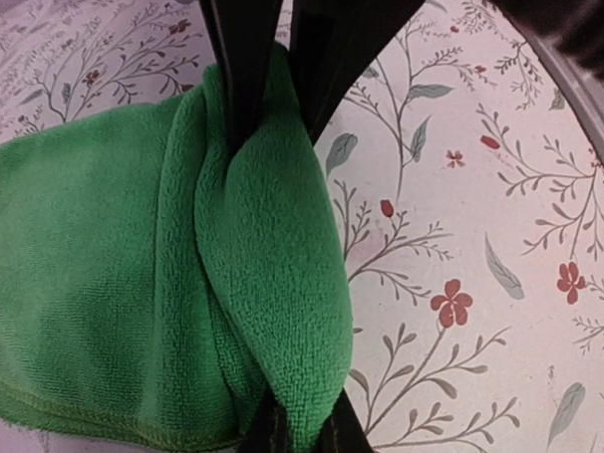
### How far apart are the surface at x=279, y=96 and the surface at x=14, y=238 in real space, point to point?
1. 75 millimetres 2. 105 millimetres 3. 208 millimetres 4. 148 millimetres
4. 148 millimetres

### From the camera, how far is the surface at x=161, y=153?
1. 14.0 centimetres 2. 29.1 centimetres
1. 14.0 centimetres

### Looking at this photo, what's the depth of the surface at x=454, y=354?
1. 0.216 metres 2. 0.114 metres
2. 0.114 metres

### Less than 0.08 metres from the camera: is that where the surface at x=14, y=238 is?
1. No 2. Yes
1. No

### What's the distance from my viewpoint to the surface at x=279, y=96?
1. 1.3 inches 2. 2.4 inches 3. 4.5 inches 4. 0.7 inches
3. 4.5 inches

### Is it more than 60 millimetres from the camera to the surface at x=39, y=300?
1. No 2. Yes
2. Yes

